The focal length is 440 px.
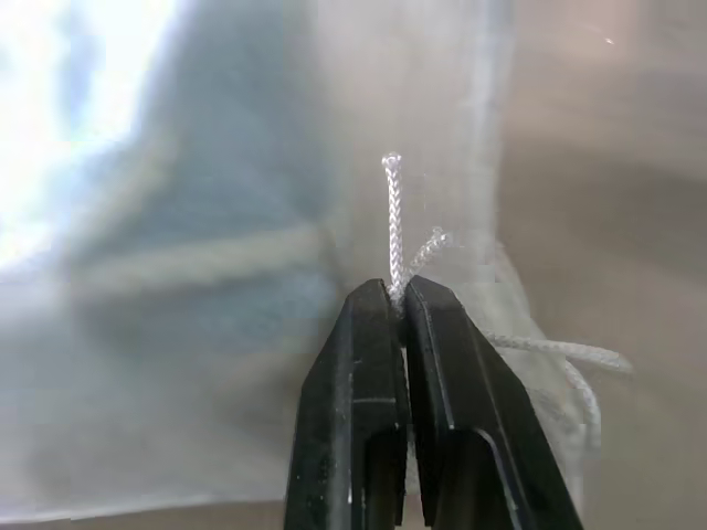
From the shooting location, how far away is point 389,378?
0.212 ft

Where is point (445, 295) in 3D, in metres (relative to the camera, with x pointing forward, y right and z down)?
(0.084, 0.018, 0.006)

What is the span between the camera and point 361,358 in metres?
0.07

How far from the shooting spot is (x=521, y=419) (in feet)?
0.20

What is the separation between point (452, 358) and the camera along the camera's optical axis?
0.07 metres

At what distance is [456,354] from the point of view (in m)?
0.07

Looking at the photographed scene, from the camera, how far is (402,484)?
0.211 feet

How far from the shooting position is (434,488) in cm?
6.4

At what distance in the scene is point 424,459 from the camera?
6.6cm

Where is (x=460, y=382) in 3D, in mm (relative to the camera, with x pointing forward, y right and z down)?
(64, 16, 17)

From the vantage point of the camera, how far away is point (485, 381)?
0.06 m

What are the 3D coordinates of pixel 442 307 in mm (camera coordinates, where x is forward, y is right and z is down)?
(79, 16, 8)
